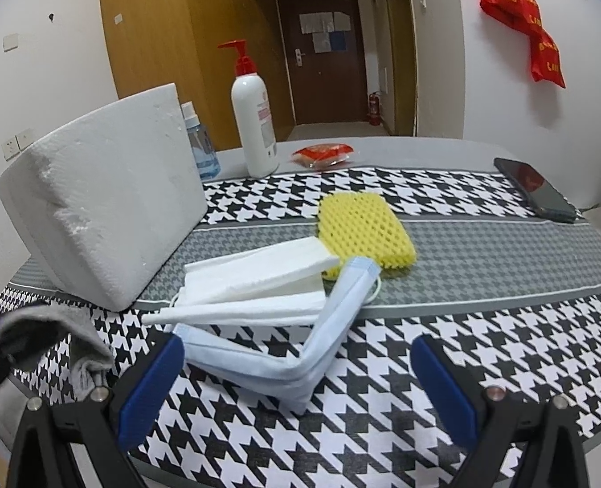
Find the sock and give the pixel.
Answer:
(51,332)

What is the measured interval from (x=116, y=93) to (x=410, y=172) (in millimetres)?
1713

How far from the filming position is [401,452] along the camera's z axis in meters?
0.099

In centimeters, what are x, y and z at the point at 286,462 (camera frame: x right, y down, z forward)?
(-0.6, 10.8, 10.3)

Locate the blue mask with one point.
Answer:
[301, 374]

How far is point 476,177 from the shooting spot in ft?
1.036

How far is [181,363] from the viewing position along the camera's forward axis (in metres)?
0.100

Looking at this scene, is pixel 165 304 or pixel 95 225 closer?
pixel 95 225

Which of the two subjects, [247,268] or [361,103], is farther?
[361,103]

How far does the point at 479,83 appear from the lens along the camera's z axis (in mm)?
890

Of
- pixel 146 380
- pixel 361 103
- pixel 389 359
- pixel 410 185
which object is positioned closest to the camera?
pixel 146 380

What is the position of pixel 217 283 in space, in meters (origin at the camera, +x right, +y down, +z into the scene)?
(-0.060, 0.029, 0.192)

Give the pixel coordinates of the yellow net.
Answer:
(363, 230)

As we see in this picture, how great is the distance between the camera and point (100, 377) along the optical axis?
14.3 centimetres

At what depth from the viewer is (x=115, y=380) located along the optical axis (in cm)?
14.5

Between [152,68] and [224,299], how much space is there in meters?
1.558

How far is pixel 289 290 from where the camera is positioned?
0.611 feet

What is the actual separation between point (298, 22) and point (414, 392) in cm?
396.7

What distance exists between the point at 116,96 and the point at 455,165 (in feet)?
5.730

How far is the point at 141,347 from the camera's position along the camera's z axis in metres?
0.168
